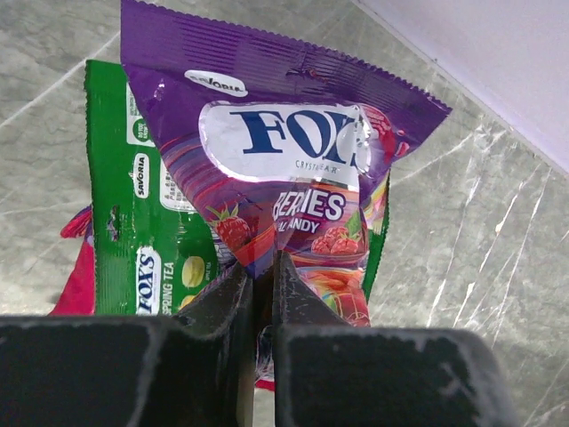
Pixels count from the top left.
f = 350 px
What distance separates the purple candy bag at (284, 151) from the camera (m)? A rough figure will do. around 0.12 meters
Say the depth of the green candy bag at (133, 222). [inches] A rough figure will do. around 5 inches
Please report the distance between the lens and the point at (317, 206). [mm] around 135 millimeters
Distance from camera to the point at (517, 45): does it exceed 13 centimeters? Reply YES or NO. YES
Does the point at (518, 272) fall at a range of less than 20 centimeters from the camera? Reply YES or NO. NO
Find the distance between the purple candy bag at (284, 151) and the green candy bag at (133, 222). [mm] around 65 millimeters
